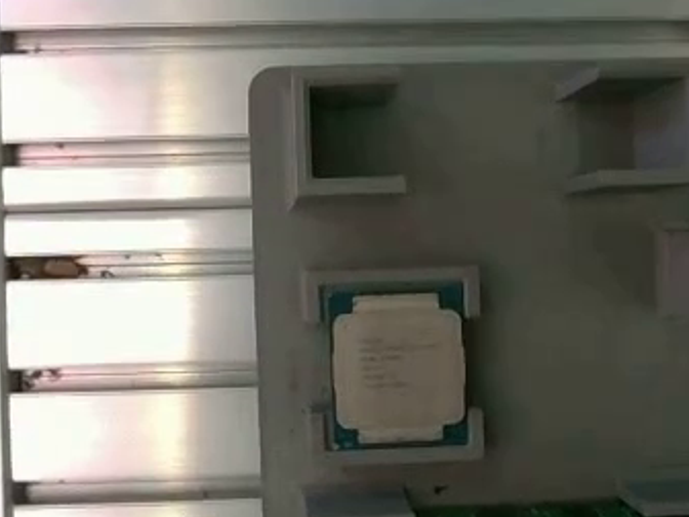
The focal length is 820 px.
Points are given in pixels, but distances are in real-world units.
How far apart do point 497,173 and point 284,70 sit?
8.2 cm

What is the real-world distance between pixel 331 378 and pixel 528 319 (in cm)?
7.2

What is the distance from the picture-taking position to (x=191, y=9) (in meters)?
0.283

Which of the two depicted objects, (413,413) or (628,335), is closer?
(413,413)

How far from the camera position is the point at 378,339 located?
0.270 metres

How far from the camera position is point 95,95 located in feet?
0.924

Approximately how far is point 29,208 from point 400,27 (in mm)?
147

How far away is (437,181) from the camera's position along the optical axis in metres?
0.285

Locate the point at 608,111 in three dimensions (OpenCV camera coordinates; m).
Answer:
(0.092, -0.051, 0.288)

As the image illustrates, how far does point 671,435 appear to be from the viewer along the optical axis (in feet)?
0.966

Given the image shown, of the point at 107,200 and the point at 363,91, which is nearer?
the point at 363,91

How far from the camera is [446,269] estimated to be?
0.274 m

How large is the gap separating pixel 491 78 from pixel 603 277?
80mm

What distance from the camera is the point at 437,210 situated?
0.934 ft

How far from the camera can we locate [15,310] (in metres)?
0.281

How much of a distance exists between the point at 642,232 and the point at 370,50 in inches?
4.56

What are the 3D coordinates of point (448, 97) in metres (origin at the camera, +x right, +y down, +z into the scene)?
(0.036, -0.056, 0.284)

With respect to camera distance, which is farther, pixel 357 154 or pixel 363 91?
pixel 357 154

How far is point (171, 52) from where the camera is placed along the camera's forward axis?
0.283 m

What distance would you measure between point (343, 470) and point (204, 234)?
96mm

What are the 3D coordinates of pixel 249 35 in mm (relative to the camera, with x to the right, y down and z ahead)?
(-34, -79, 287)
